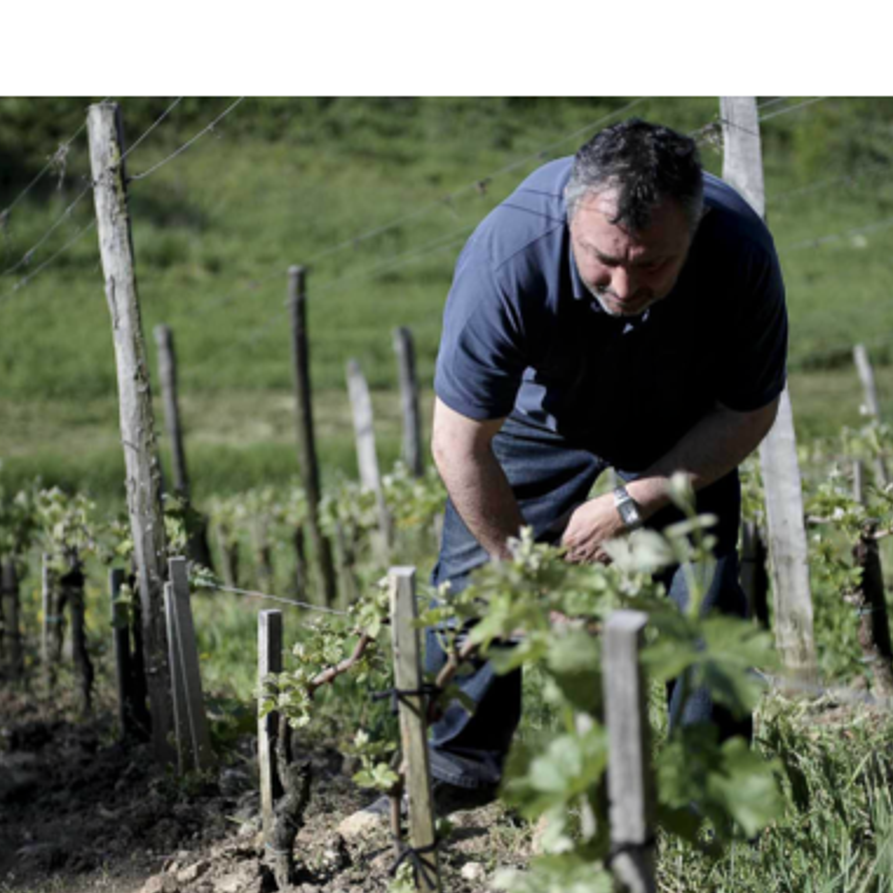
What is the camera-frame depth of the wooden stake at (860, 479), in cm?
682.8
